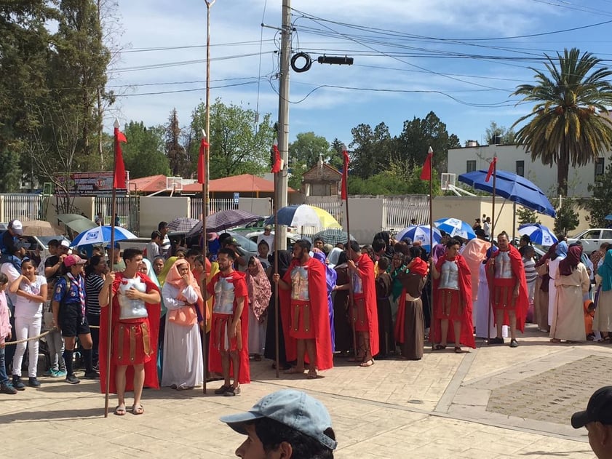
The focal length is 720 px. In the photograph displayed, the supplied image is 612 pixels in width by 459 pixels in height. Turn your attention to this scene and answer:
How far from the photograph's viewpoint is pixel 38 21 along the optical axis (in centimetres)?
2571

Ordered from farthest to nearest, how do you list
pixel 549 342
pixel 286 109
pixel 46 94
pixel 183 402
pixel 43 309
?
pixel 46 94 → pixel 286 109 → pixel 549 342 → pixel 43 309 → pixel 183 402

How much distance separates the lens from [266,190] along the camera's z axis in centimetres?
4259

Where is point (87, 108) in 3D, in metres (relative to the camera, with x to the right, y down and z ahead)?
(-11.86, -6.60, 38.97)

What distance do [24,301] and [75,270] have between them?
74 centimetres

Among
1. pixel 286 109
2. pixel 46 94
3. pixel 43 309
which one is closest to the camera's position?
pixel 43 309

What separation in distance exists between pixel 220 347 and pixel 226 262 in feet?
3.43

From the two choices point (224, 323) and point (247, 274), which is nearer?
point (224, 323)

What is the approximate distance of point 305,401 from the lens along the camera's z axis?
7.70 ft

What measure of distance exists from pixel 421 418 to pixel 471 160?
5111 centimetres

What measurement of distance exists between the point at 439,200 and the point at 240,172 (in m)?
21.2

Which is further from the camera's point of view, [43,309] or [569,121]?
[569,121]

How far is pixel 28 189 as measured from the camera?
59.7 m

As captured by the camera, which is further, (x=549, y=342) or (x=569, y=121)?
(x=569, y=121)

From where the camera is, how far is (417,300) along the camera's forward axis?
11.2 m

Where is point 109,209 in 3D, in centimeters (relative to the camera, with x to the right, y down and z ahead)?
(-1038, -104, 3791)

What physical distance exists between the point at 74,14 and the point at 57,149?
7468mm

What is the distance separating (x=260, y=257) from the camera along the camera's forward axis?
38.7 ft

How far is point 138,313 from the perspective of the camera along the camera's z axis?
7.75 m

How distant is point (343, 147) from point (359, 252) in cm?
158

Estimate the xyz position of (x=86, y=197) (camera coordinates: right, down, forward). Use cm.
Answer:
(-1132, -166, 3710)

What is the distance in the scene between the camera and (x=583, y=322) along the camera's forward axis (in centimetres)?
1281

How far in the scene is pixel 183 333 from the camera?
915 cm
